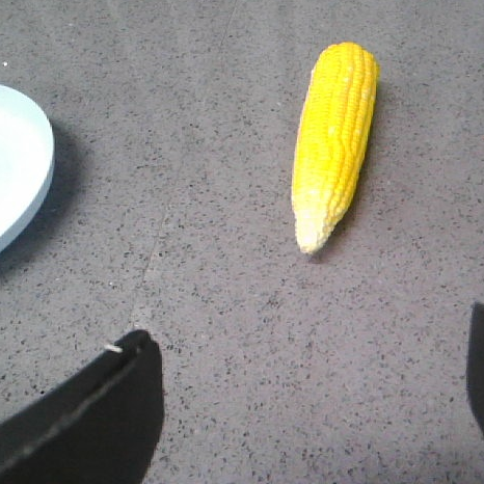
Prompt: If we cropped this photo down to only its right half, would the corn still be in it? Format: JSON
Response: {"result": "yes"}

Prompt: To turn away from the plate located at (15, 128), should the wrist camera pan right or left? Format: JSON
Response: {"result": "right"}

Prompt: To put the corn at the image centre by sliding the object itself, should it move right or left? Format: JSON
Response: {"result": "left"}

